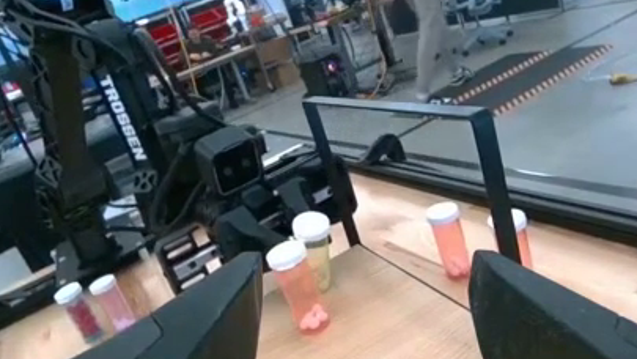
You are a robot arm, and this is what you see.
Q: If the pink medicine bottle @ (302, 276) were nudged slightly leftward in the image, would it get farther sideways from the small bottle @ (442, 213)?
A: Yes
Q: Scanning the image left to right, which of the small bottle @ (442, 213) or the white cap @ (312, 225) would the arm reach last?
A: The small bottle
